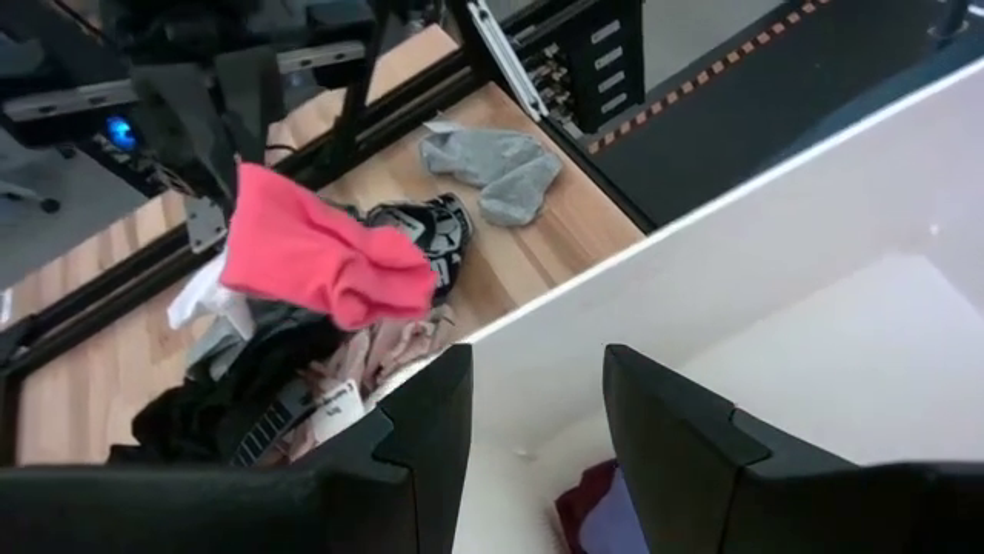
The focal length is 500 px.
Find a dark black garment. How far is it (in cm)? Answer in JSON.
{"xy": [192, 425], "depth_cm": 44.8}
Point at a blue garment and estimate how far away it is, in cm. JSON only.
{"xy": [609, 528], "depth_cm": 29.3}
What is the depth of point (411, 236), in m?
0.505
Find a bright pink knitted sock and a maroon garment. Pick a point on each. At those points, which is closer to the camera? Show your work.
Bright pink knitted sock: at (340, 268), depth ≈ 23.4 cm
Maroon garment: at (578, 500), depth ≈ 32.9 cm
Depths: 23.4 < 32.9
Closer: bright pink knitted sock
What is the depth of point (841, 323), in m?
0.351
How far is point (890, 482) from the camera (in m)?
0.038
